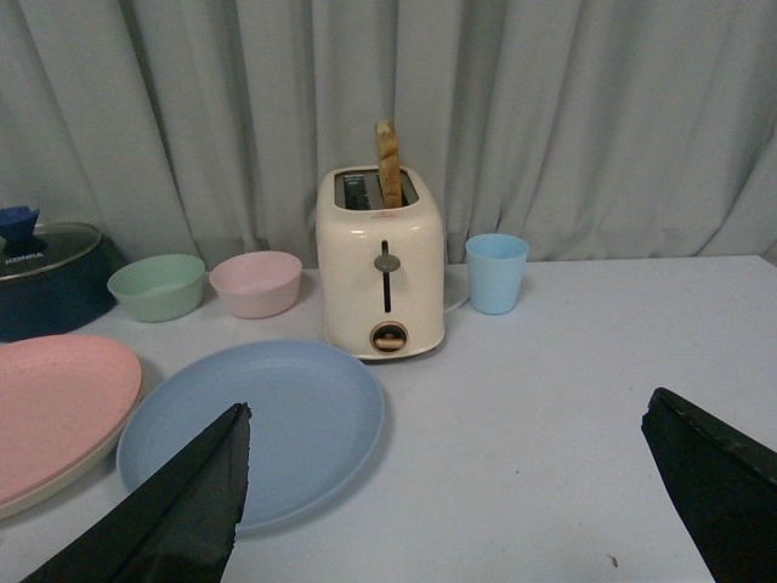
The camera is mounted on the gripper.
Before grasping the blue plate at (313, 400), does the gripper need to go left? Answer: yes
Distance, please: fingertips to the cream toaster at (381, 255). (Unit: cm) Answer: 36.2
How much approach distance remains between the fingertips and the blue plate at (313, 400), in cm? Answer: 28.9
